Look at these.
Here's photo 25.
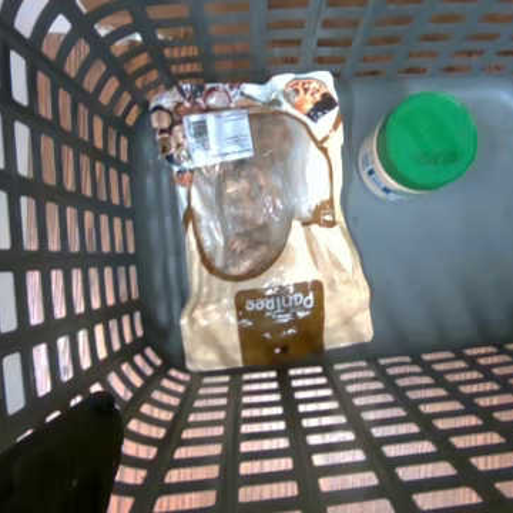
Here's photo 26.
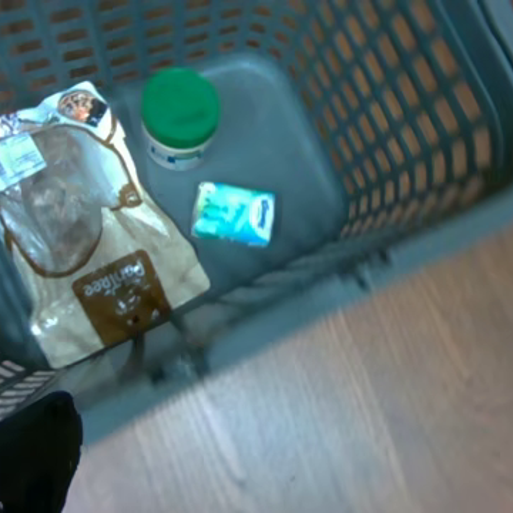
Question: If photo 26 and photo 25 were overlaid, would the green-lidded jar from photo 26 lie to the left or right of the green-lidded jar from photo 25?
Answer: Left.

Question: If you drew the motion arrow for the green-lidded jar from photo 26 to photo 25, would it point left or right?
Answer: Right.

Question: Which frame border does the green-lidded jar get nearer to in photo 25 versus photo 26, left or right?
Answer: Right.

